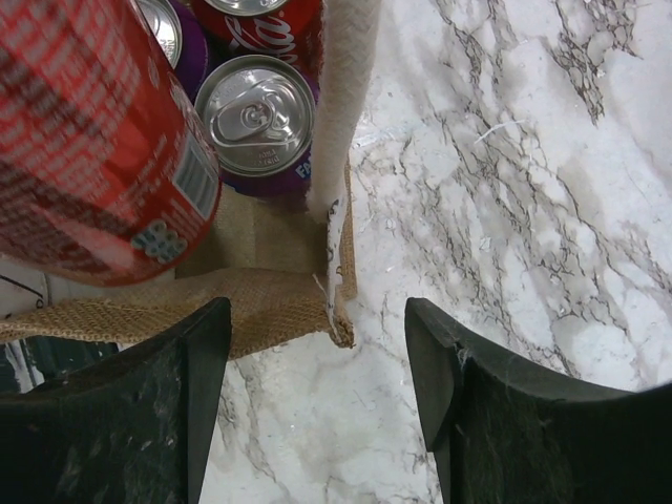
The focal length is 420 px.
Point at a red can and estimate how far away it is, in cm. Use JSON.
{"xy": [110, 189], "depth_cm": 7.5}
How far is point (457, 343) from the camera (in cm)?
9.8
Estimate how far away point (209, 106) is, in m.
0.180
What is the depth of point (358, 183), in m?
0.294
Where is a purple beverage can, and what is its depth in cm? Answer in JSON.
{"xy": [255, 104], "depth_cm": 17.9}
